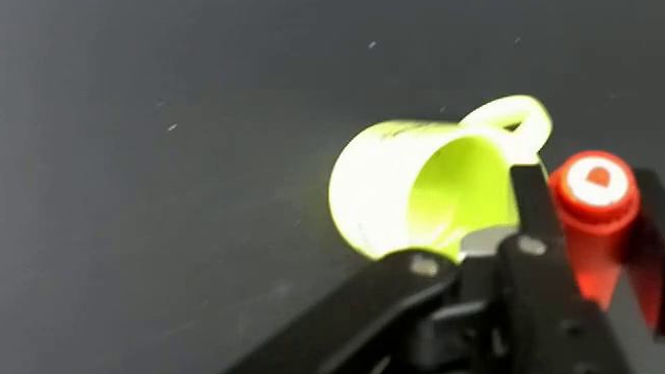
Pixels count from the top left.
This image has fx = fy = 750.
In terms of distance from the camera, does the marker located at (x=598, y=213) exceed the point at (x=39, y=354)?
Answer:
No.
